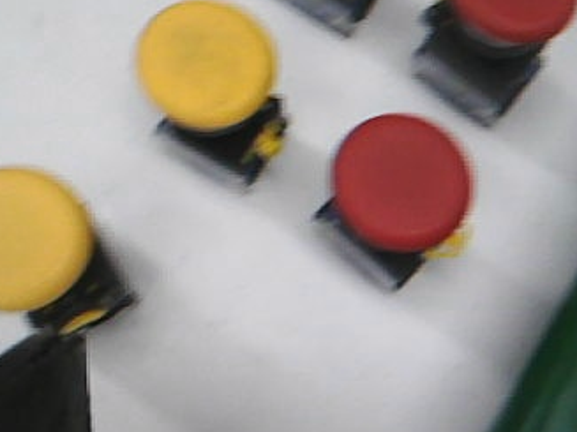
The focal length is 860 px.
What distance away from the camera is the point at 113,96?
31.1cm

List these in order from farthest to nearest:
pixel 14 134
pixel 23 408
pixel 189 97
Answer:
pixel 14 134, pixel 189 97, pixel 23 408

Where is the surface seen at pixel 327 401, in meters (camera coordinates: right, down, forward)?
(0.013, 0.060, 0.285)

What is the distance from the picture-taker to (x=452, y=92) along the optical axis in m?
0.296

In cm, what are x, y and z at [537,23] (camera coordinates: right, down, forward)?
(6.9, -5.4, 23.6)

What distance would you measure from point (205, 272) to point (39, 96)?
8.6cm

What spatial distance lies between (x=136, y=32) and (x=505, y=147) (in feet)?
0.457

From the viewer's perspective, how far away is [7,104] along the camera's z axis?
0.310m

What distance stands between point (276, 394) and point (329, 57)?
121mm

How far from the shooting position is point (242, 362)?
0.289 m

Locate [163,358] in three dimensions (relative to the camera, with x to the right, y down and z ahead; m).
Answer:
(-0.041, 0.047, 0.289)

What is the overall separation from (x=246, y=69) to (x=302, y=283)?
89 millimetres

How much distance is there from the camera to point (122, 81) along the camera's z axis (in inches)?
12.29

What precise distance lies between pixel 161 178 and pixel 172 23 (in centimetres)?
7.8

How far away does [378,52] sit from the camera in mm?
315

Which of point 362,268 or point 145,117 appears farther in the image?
point 145,117

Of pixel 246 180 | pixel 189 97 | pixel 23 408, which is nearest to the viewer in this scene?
pixel 23 408

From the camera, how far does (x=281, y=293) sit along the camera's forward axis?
0.294 m

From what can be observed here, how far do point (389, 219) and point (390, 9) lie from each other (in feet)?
0.409

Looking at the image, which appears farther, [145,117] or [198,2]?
[145,117]

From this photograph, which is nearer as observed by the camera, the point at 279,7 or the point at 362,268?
the point at 362,268

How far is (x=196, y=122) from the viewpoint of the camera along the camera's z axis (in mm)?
232

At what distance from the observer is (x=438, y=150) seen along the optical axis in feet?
0.742
